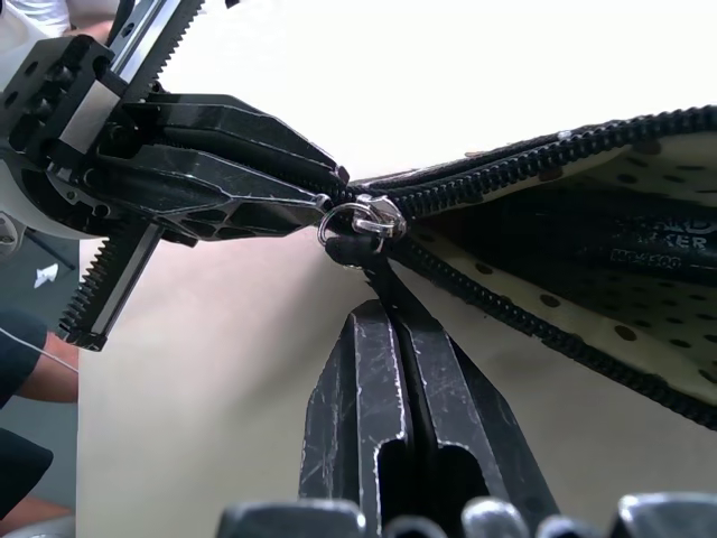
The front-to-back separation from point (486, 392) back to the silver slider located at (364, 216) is 2.3 cm.
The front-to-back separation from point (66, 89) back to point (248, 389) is 5.5 cm.
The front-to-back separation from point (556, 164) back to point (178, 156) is 2.5 cm.
